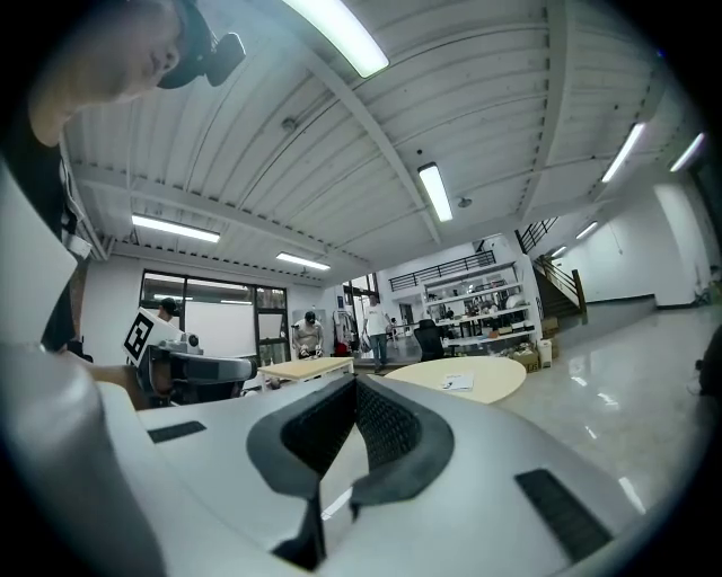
<question>Estimate, in the real 3D scene, the distance from the spot at pixel (514,262) to the spot at pixel (228,241). Give it in centimeters. Return JSON.</question>
<answer>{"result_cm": 508}</answer>
<question>Depth to the spot at pixel (514,262), please. Give it in centimeters. Return JSON.</question>
<answer>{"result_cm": 237}</answer>
<question>Could you work out the distance between the spot at pixel (218,309) and the spot at pixel (431,365)? Give it in centimeters. Return JSON.</question>
<answer>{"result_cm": 438}</answer>
<question>Along the optical axis, what's the offset from the spot at pixel (218,309) to the spot at pixel (300,292)? Give it in centimeters. Return JSON.</question>
<answer>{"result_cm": 160}</answer>
<question>How far back from the lens is the spot at pixel (431,365)? Give it in centimeters. Return JSON.</question>
<answer>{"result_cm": 133}</answer>
<question>what is distance between the spot at pixel (300,292) and the spot at pixel (495,352)
Give it in centimeters. Return JSON.</question>
<answer>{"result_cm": 499}</answer>
<question>Depth of the spot at pixel (396,225) from the viewer? Give it in centimeters. Return JSON.</question>
<answer>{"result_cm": 296}</answer>
<question>Tell me how far into the scene the spot at pixel (495,352) sits, measured from the camera. Give it in centimeters. Return JSON.</question>
<answer>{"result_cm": 251}</answer>
